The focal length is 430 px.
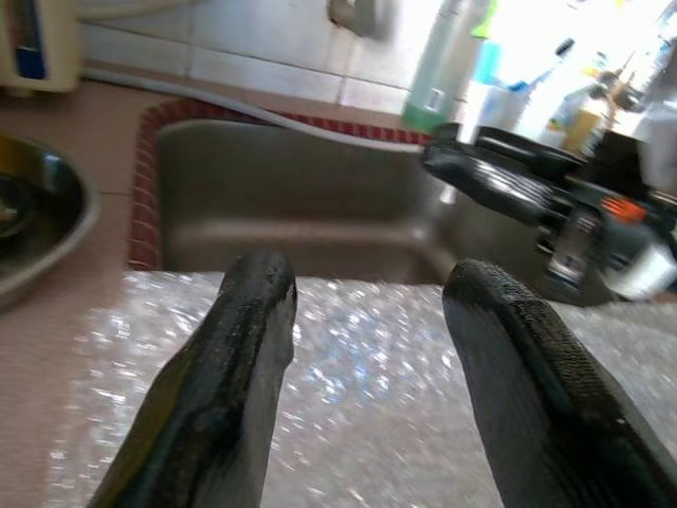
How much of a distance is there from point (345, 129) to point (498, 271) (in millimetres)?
453

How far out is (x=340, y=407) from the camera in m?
0.154

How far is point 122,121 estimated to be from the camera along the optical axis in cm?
36.0

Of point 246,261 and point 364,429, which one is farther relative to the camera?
point 364,429

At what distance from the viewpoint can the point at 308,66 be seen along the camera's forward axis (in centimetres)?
53.4

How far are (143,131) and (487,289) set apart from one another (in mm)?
353

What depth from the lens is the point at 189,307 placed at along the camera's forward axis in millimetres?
153

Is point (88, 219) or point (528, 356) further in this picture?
point (88, 219)

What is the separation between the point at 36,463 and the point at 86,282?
8.9cm

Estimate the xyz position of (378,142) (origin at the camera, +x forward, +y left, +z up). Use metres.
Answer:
(0.519, -0.045, 0.135)

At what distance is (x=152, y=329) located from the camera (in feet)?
0.472

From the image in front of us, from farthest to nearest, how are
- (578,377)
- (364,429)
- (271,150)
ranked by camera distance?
(271,150) → (364,429) → (578,377)

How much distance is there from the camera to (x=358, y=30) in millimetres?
462

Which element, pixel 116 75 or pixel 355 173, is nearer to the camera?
pixel 116 75

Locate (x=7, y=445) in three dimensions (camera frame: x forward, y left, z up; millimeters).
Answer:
(145, 114, -66)

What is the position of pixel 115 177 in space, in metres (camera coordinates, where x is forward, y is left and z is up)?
(0.291, 0.155, 0.052)

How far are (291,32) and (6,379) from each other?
46.7 centimetres

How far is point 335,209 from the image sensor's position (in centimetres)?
56.4

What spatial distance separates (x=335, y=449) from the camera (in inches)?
5.70

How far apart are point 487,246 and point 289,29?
1.191 ft

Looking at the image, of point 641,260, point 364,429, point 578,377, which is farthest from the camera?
point 641,260

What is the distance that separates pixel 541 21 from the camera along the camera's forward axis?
1.827 feet

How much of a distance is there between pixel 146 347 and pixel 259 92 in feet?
1.474
